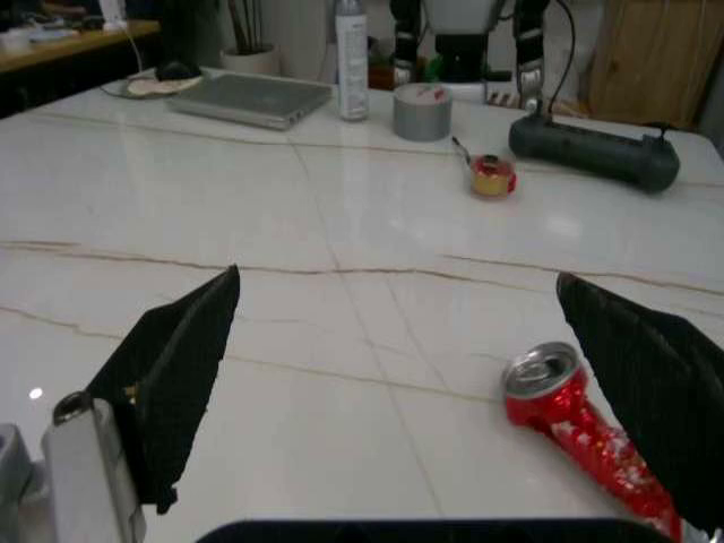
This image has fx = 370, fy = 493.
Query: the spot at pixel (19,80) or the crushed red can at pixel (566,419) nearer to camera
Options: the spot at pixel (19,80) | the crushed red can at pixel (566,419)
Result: the crushed red can at pixel (566,419)
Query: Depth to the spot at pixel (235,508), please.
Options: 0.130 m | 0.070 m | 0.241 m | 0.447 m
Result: 0.241 m
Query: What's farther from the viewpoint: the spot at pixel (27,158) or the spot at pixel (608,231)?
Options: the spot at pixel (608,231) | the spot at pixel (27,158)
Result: the spot at pixel (27,158)
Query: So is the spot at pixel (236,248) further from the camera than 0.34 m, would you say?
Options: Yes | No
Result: Yes
